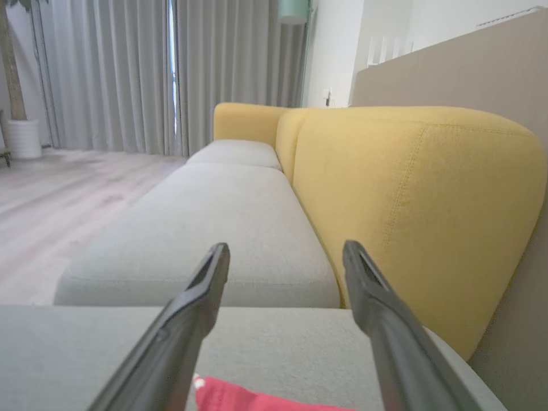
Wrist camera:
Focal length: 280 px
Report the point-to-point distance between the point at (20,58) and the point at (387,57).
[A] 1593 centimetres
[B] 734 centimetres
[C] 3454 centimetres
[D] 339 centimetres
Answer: [D]
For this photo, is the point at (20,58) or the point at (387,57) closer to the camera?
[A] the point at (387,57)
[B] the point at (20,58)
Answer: [A]
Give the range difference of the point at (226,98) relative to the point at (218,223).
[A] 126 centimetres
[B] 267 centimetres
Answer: [B]
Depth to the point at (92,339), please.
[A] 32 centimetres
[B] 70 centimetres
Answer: [A]
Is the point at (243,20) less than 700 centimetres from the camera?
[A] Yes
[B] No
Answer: [A]
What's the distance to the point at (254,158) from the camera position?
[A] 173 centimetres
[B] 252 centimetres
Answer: [A]
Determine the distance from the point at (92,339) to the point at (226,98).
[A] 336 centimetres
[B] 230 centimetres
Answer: [A]
